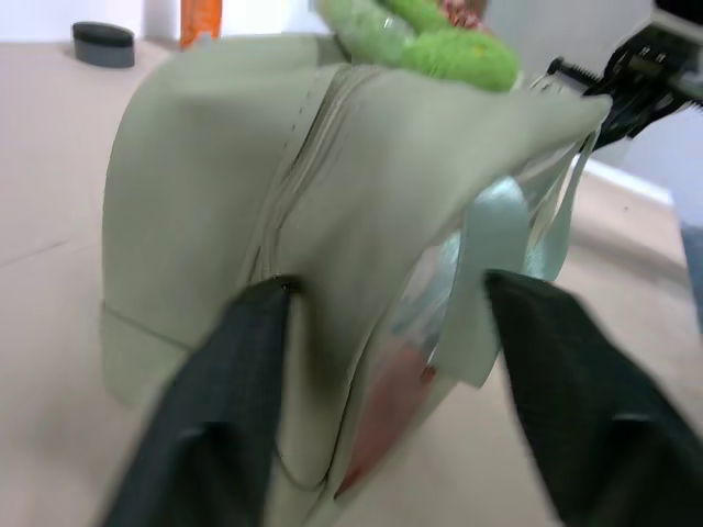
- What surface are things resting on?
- A pale beige or pinkish tabletop
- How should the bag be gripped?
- Gently, by an edge or strap
- The point at x=681, y=51 — depth?
- 9.9 inches.
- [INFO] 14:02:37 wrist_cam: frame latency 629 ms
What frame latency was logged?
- The logged frame latency was 629 ms.
- is the point at x=438, y=34 further away than 2 inches from cam
- Yes.
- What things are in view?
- A pale green bag with a zipper, fuzzy green plush items, a dark round object, an orange object, black gripper fingers and part of a black mechanical device are in view.
